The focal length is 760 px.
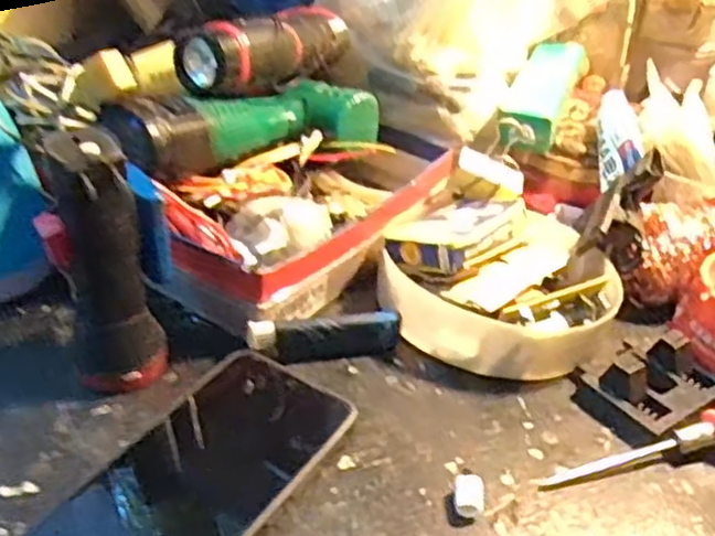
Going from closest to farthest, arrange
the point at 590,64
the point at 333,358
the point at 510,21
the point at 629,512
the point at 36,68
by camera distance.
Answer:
the point at 629,512 → the point at 333,358 → the point at 36,68 → the point at 510,21 → the point at 590,64

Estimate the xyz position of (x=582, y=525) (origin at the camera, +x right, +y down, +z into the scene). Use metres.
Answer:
(0.097, 0.112, 0.329)

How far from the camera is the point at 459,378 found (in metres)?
0.403

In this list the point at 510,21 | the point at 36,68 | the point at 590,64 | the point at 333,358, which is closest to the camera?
the point at 333,358

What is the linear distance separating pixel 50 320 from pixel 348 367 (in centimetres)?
16.8

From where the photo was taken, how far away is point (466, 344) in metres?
0.392

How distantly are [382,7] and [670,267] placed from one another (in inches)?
9.70

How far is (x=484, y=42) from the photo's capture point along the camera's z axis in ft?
1.653

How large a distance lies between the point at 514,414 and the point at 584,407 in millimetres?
38

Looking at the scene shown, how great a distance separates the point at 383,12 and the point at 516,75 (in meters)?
0.107

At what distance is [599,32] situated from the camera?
1.949ft

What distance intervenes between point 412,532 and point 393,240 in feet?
0.552

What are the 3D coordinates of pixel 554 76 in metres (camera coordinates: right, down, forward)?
(0.145, -0.141, 0.561)

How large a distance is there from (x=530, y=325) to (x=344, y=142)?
0.169 m

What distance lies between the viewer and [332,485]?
340mm

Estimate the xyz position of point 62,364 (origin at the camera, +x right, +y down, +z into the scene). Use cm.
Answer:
(-15.4, 5.0, 39.6)

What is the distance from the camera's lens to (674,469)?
360 millimetres

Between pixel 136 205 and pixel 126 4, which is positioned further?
pixel 126 4

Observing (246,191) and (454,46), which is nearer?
(246,191)

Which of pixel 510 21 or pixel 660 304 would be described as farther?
pixel 510 21

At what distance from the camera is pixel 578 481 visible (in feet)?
1.147

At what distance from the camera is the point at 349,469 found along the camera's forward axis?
348mm

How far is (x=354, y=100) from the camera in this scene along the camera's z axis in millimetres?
478
